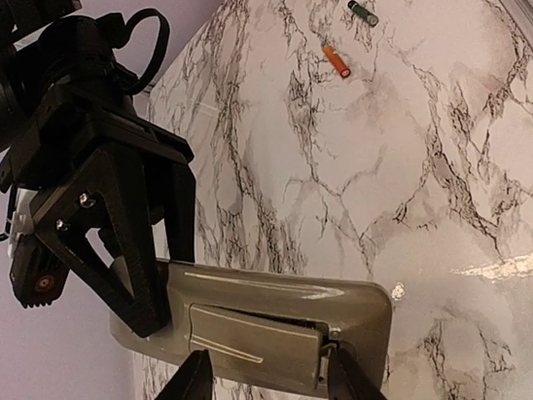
Moving the dark green battery at (369, 17) away from the photo's centre by pushing: which side is the pusher on, right or left?
Answer: left
Drag the dark green battery at (369, 17) horizontally toward the nearest side edge of the frame. Which of its sides is at the back, left or right?
Answer: left
